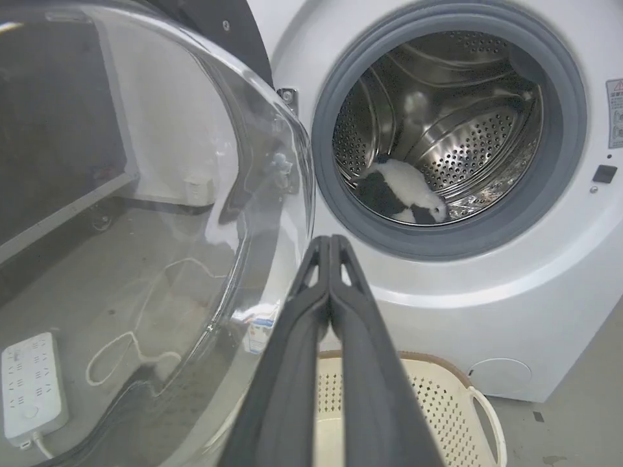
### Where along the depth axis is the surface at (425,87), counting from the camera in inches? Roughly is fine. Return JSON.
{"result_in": 27}

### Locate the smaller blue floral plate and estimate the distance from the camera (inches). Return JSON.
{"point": null, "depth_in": null}

